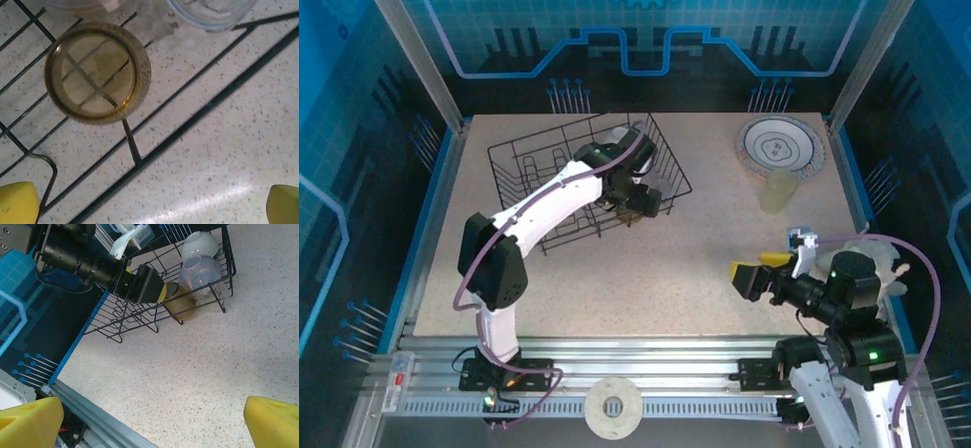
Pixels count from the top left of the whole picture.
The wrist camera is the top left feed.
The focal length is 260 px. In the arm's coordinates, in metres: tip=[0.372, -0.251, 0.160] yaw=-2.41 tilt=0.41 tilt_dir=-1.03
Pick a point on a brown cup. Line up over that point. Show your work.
Brown cup: pixel (97, 73)
Going straight down, the gripper lands at: (139, 130)
Gap right in the picture ≈ -0.038 m
Gap up in the picture ≈ 0.053 m
Picture right, in the arm's axes = (cos(yaw), sin(yaw)) = (cos(-2.41), sin(-2.41)) = (-0.744, -0.668)
Picture up, in the arm's axes = (-sin(yaw), cos(yaw)) = (0.668, -0.744)
Move = gap right × picture right + gap up × picture up = -0.038 × (-0.744, -0.668) + 0.053 × (0.668, -0.744) = (0.064, -0.014) m
Target = tip + move = (0.372, -0.251) + (0.064, -0.014) = (0.436, -0.265) m
Distance to move = √(0.064² + (-0.014)²) = 0.066 m
Lined up already (within 0.02 m)? 0.066 ≥ 0.02, so no
